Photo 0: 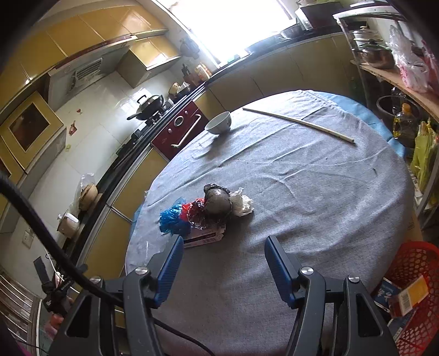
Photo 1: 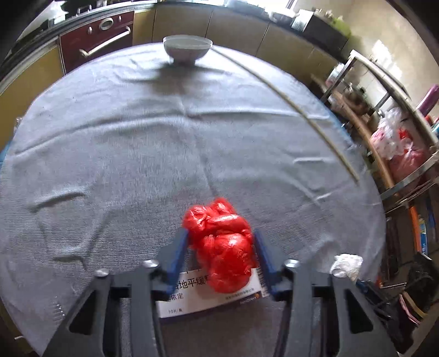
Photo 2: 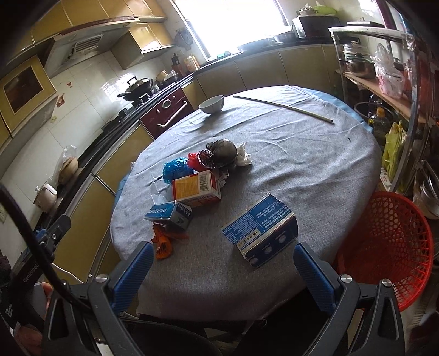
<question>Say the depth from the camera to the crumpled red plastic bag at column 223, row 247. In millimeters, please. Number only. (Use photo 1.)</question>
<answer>99</answer>
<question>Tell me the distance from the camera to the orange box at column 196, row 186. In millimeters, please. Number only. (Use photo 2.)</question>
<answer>307</answer>
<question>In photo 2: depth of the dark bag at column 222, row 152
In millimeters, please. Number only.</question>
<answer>313</answer>
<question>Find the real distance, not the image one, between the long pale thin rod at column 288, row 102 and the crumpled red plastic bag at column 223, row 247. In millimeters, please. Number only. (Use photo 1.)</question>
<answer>373</answer>
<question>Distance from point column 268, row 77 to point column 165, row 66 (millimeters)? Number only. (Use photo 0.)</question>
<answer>1212</answer>
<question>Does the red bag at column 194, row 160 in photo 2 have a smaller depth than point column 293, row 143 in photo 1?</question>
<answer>No.</answer>
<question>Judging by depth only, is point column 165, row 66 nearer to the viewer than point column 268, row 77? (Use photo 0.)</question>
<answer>No.</answer>
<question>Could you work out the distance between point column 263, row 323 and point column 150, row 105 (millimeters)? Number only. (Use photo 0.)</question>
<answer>1485</answer>
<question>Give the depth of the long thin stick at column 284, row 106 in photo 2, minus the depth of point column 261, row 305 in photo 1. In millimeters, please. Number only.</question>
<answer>338</answer>
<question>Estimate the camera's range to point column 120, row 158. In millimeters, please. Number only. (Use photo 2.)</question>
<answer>727</answer>
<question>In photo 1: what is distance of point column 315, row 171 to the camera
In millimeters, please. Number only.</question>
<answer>249</answer>
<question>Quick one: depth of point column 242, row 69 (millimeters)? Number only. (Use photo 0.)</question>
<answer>1203</answer>
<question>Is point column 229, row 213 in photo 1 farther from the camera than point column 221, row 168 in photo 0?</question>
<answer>No.</answer>
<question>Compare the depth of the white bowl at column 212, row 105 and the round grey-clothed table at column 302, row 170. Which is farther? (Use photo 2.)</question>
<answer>white bowl</answer>
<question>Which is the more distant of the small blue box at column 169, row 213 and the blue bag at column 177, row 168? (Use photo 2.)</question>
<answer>blue bag</answer>
